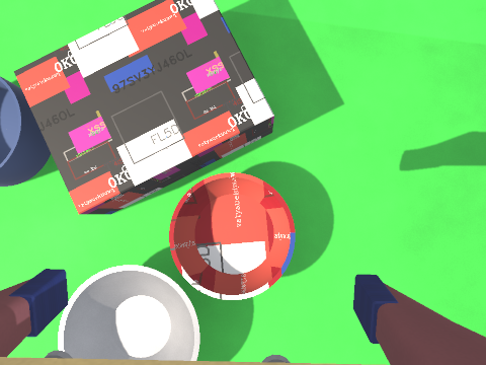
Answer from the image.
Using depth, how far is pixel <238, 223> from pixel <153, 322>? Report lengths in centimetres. 9
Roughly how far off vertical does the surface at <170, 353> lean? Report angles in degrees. 45
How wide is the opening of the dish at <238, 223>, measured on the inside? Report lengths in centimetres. 8
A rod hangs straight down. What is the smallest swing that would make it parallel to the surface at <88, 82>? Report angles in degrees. 90
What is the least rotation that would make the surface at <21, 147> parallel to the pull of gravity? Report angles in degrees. 0
